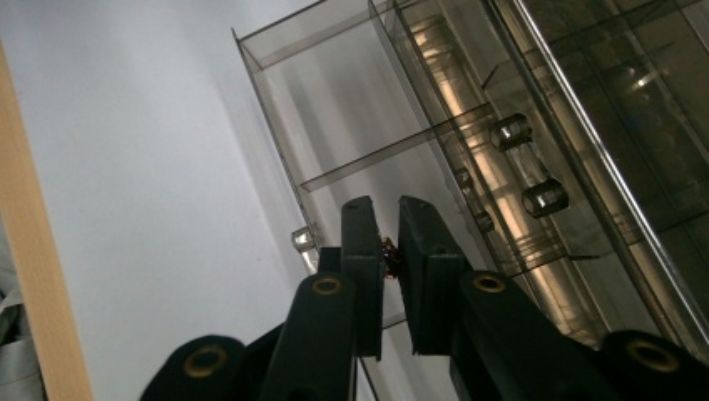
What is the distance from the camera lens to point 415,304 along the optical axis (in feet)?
0.266

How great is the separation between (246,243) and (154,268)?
0.181 feet

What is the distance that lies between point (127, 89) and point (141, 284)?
122 mm

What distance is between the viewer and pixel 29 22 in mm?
236

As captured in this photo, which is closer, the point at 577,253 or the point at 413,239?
the point at 413,239

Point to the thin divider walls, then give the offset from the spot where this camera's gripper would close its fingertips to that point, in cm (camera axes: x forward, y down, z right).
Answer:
(393, 151), offset (9.9, -3.8, 1.5)

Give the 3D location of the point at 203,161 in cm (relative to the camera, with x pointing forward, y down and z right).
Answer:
(21.6, -2.4, -8.9)

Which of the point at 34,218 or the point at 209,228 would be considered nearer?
the point at 209,228

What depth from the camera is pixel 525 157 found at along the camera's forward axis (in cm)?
12.1

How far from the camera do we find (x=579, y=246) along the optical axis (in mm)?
121

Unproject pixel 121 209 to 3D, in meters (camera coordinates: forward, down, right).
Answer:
(0.213, 0.005, -0.137)

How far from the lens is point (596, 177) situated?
103mm

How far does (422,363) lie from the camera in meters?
0.192

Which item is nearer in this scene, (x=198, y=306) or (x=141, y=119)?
(x=198, y=306)

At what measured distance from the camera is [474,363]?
0.068m

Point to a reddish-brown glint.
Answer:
(387,248)

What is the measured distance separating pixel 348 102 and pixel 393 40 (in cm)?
4.5

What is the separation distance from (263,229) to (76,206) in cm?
11.6

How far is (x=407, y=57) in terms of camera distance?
206 mm
